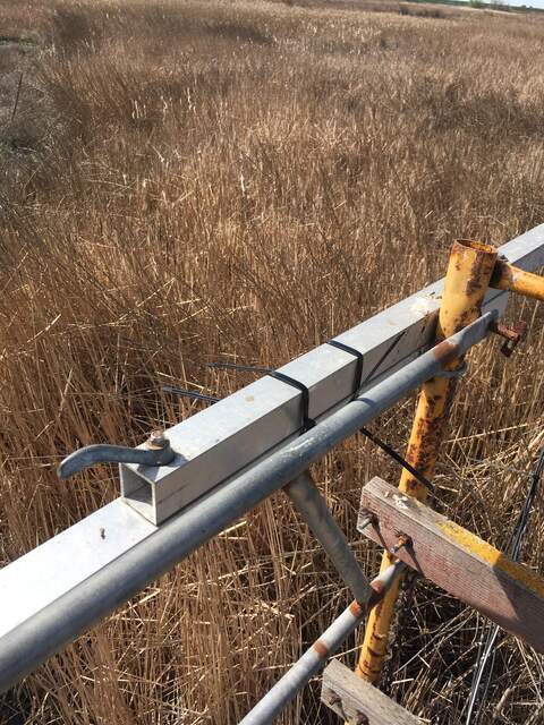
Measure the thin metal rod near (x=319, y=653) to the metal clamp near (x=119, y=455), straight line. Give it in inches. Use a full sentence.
The metal clamp near (x=119, y=455) lies at a distance from the thin metal rod near (x=319, y=653) of about 18 in.
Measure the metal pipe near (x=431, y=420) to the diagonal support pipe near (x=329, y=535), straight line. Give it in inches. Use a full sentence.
The diagonal support pipe near (x=329, y=535) lies at a distance from the metal pipe near (x=431, y=420) of about 10 in.
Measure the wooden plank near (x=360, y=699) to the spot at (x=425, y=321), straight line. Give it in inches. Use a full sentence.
The spot at (x=425, y=321) lies at a distance from the wooden plank near (x=360, y=699) of about 19 in.
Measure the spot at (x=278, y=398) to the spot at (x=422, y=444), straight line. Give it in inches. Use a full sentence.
The spot at (x=422, y=444) lies at a distance from the spot at (x=278, y=398) of about 13 in.
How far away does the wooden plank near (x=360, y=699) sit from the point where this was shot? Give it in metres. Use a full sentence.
The wooden plank near (x=360, y=699) appears at a camera distance of 1.18 m.
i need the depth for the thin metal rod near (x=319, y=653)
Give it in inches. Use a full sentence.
From where the picture was taken, the thin metal rod near (x=319, y=653) is about 43 in away.
